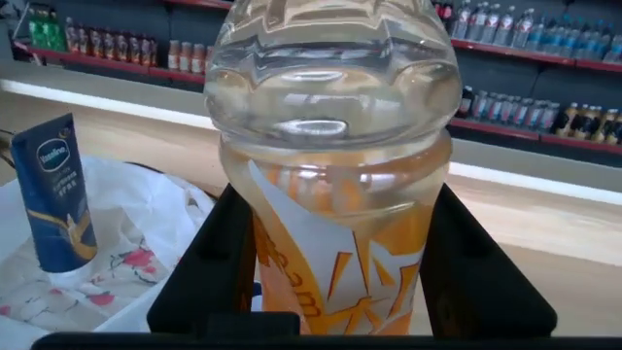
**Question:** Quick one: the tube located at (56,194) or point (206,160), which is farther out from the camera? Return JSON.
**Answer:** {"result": "point (206,160)"}

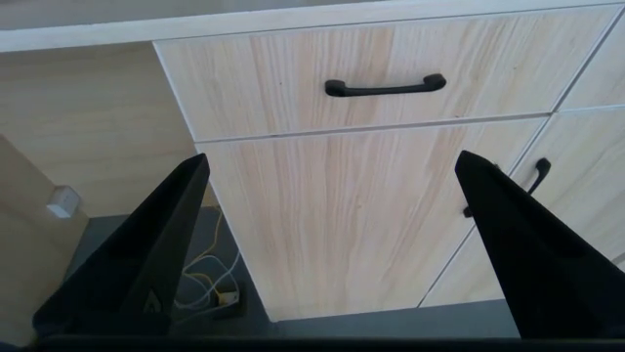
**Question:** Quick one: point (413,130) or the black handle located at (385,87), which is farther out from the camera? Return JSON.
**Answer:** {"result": "point (413,130)"}

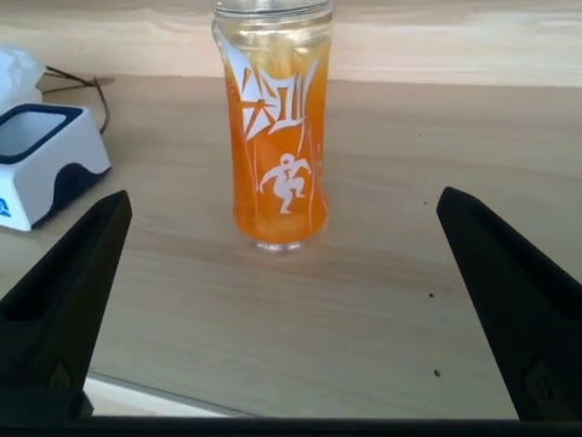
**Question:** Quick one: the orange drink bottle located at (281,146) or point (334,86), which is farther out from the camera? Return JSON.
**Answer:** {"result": "point (334,86)"}

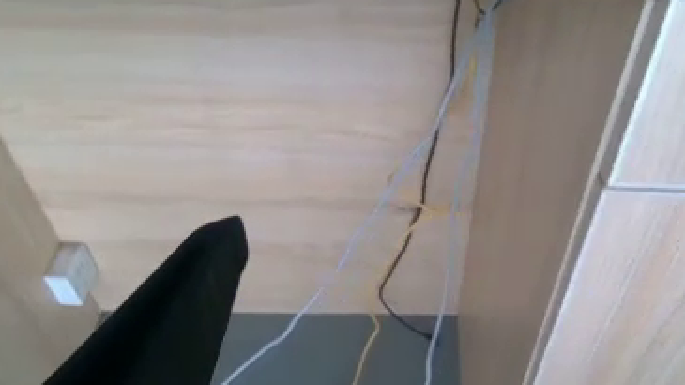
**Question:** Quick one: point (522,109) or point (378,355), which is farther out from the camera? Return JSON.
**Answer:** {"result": "point (378,355)"}

